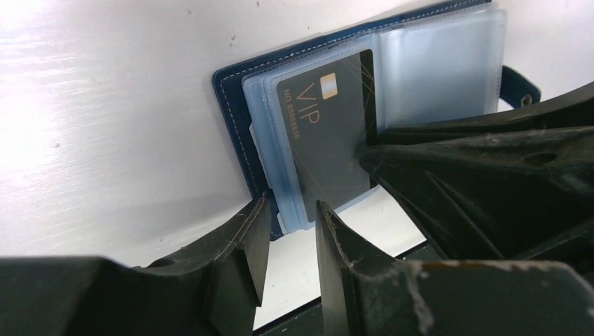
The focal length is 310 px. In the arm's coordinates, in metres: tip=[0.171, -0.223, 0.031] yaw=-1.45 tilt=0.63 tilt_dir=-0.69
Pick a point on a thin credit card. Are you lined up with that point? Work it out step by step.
Thin credit card: at (326, 97)
Spot straight below the gripper: (281, 193)
Error right in the picture: about 0.024 m
Error up in the picture: about 0.047 m
Picture right, in the arm's axes = (cos(yaw), sin(yaw)) = (cos(-1.45), sin(-1.45)) = (0.121, -0.993)
Picture up, in the arm's axes = (-sin(yaw), cos(yaw)) = (0.993, 0.121)
Move = error right * picture right + error up * picture up = 0.024 * (0.121, -0.993) + 0.047 * (0.993, 0.121) = (0.050, -0.018) m
Target = tip + move = (0.171, -0.223) + (0.050, -0.018) = (0.221, -0.241) m
Distance to move = sqrt(0.050^2 + (-0.018)^2) = 0.053 m
Lined up (within 0.02 m)? 0.053 >= 0.02, so no
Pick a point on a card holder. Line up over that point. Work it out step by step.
Card holder: at (359, 38)
Spot straight below the gripper: (281, 193)
Error right in the picture: about 0.045 m
Error up in the picture: about 0.073 m
Picture right, in the arm's axes = (cos(yaw), sin(yaw)) = (cos(-1.45), sin(-1.45)) = (0.121, -0.993)
Picture up, in the arm's axes = (-sin(yaw), cos(yaw)) = (0.993, 0.121)
Move = error right * picture right + error up * picture up = 0.045 * (0.121, -0.993) + 0.073 * (0.993, 0.121) = (0.078, -0.036) m
Target = tip + move = (0.171, -0.223) + (0.078, -0.036) = (0.249, -0.259) m
Distance to move = sqrt(0.078^2 + (-0.036)^2) = 0.086 m
Lined up to begin with (within 0.02 m)? 0.086 >= 0.02, so no
